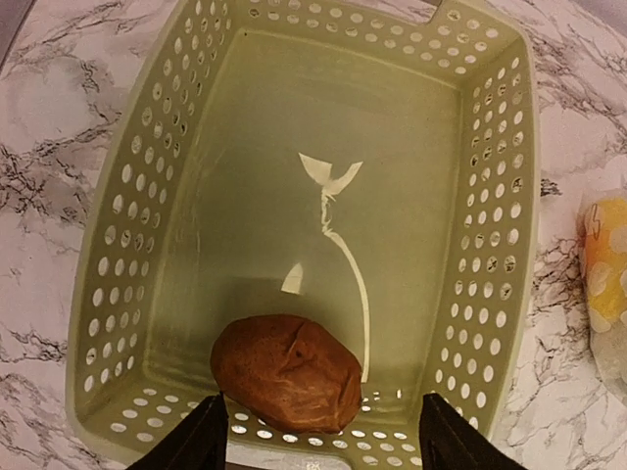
The basket near x=489, y=148 — depth? 19.3 cm
Distance from camera: which is greater, the spot at x=192, y=34 or the spot at x=216, y=220? the spot at x=216, y=220
40 cm: is the spot at x=363, y=367 farther than that from the camera? Write 1 for yes and 0 for no. 0
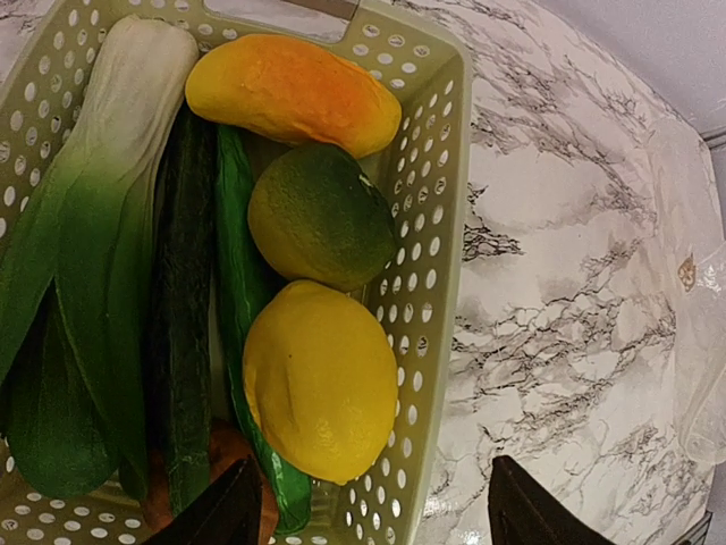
The spot at x=541, y=38 — depth? 33.4 cm
Distance from camera: which is greater, the spot at x=292, y=173 or the spot at x=407, y=267? the spot at x=407, y=267
6 cm: is the lemon near x=323, y=380 farther than that from the camera? Write 1 for yes and 0 for no. 1
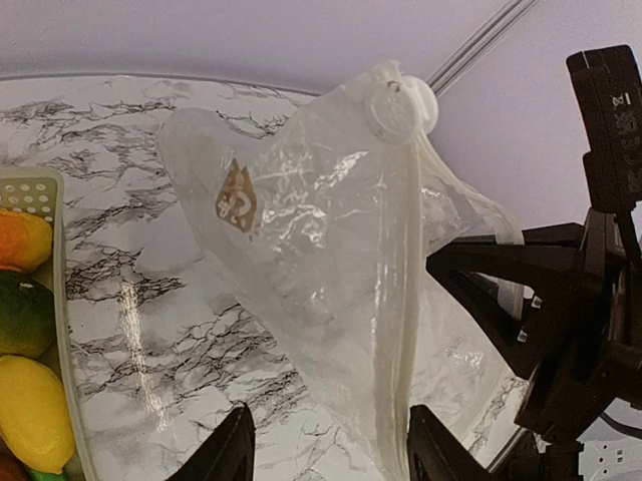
The basket near x=48, y=195 — depth? 21.8 cm
Distance from camera: which is greater, the spot at x=135, y=366 or the spot at x=86, y=153? the spot at x=86, y=153
39 cm: is the spot at x=82, y=404 farther than that from the camera? Write 1 for yes and 0 for no. 0
